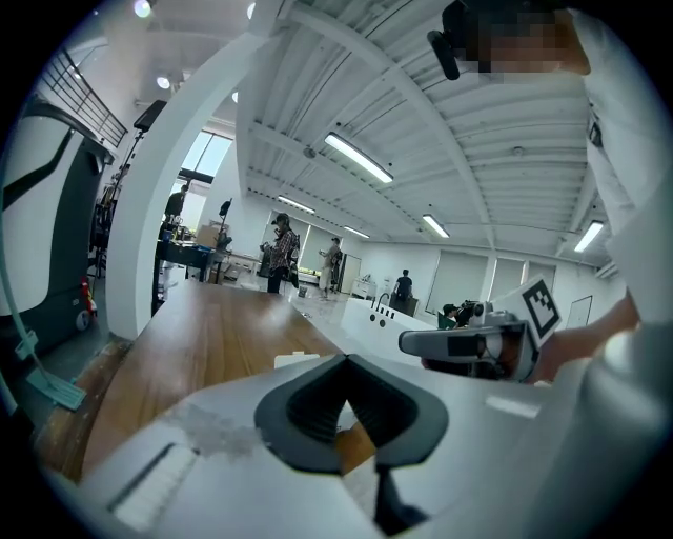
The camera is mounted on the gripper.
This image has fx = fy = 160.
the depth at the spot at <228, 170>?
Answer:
14.3 feet
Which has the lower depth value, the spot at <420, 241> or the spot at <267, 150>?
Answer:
the spot at <267, 150>
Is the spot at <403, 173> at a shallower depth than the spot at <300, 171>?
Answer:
yep
